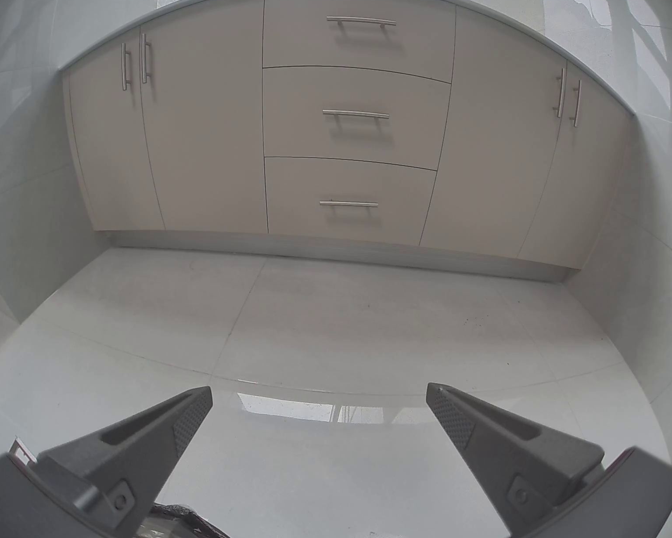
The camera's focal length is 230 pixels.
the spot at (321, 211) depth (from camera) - 24.2 inches
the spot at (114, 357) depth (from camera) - 13.7 inches
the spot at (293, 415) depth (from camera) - 13.3 inches
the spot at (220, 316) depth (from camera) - 19.9 inches
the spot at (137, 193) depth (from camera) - 22.3 inches
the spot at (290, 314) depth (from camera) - 21.4 inches
